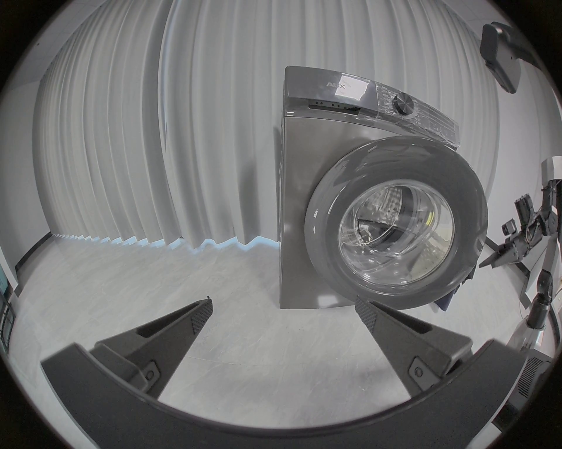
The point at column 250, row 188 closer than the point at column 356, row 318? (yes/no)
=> no
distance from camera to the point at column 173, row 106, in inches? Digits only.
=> 23.5
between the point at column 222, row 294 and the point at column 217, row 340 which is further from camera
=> point at column 222, row 294
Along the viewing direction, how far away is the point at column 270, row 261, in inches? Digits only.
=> 37.0
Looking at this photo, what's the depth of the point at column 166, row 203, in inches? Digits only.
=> 36.0
